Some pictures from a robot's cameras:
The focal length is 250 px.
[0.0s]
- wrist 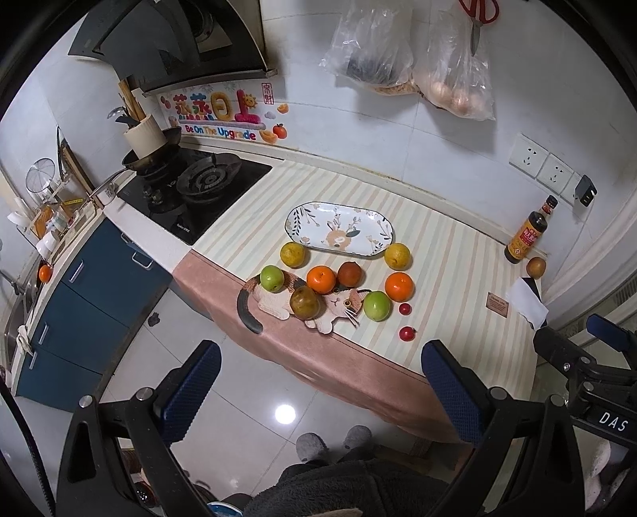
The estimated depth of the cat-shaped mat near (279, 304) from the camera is 53.9 centimeters.
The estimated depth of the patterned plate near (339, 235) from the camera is 62.9 centimeters.
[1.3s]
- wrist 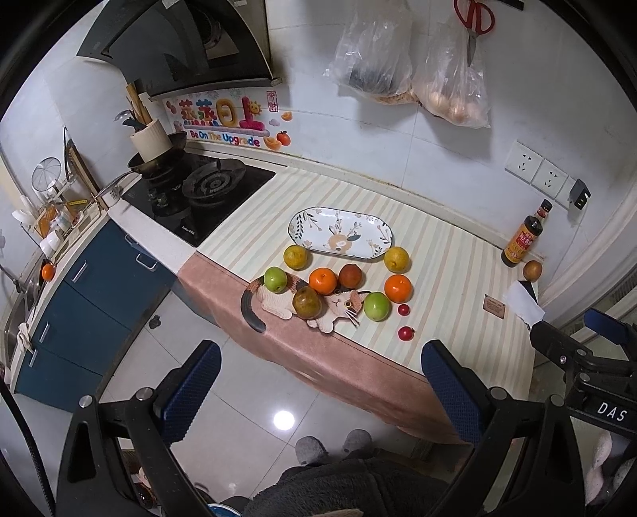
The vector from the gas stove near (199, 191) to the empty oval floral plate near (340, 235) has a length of 54.7 centimeters.
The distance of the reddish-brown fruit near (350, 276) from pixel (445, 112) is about 42.2 centimeters.
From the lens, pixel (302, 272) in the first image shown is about 58.2 centimeters away.
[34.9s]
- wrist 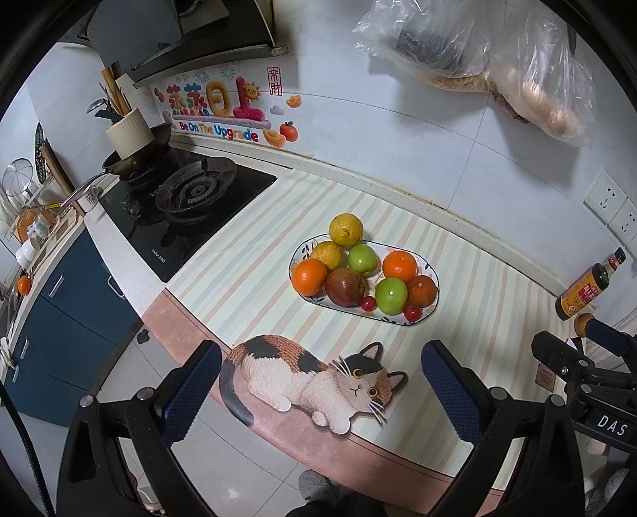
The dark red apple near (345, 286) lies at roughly 37.7 centimeters from the camera.
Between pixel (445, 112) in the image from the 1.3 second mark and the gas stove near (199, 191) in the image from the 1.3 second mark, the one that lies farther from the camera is the gas stove near (199, 191) in the image from the 1.3 second mark.
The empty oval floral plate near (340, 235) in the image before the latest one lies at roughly 66.0 centimeters from the camera.
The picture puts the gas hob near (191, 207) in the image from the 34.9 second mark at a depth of 51.2 centimeters.
